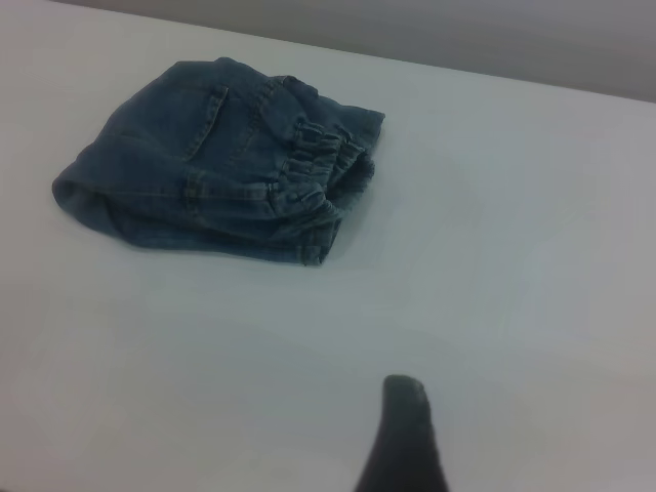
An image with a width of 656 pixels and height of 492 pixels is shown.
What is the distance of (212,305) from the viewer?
532 mm

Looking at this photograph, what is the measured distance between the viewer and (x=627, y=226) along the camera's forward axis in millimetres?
595

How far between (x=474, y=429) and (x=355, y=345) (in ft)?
1.346

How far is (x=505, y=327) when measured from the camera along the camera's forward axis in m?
0.521

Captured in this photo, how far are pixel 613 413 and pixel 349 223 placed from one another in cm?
27.2

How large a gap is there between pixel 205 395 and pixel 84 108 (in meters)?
0.390

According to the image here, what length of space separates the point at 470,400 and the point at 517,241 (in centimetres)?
17.3

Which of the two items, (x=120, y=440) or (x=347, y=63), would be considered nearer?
(x=120, y=440)

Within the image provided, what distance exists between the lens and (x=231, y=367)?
1.623 feet

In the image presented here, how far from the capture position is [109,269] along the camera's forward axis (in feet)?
1.827

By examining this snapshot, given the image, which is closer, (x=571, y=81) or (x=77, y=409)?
(x=77, y=409)

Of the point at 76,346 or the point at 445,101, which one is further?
the point at 445,101

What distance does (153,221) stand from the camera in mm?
560

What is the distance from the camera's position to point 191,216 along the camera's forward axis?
1.764 feet

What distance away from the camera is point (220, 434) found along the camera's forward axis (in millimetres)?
460

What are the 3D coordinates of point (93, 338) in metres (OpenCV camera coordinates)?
(-0.186, 0.071, 0.511)

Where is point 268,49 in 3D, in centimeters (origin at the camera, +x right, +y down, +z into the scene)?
(-6.8, -25.1, 77.8)

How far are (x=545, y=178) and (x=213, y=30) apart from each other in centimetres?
45.4

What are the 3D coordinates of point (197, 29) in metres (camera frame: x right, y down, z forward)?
(-0.161, -0.285, 0.805)

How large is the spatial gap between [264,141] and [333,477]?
0.302 meters

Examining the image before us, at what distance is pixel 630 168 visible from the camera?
2.114ft
